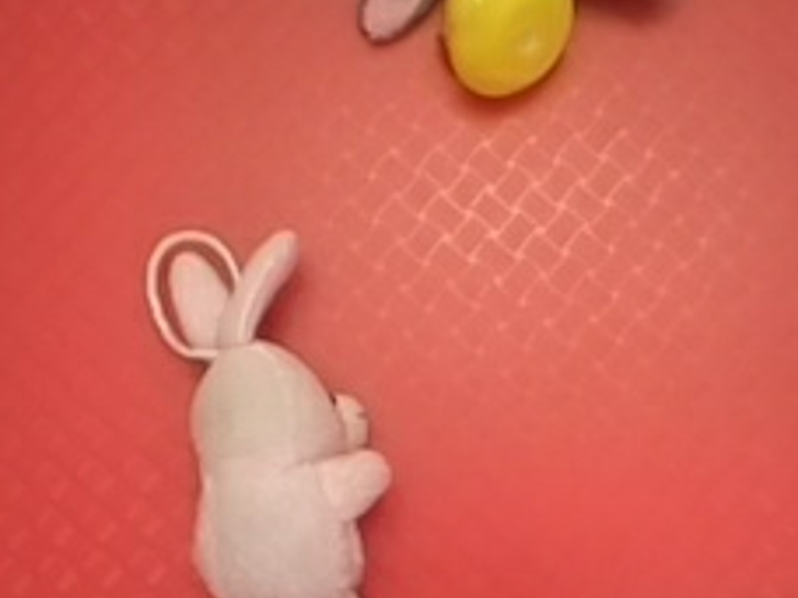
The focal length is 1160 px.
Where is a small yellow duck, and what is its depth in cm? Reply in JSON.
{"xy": [502, 26], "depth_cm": 28.1}
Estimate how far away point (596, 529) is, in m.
0.288
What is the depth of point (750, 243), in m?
0.292
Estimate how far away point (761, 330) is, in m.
0.291
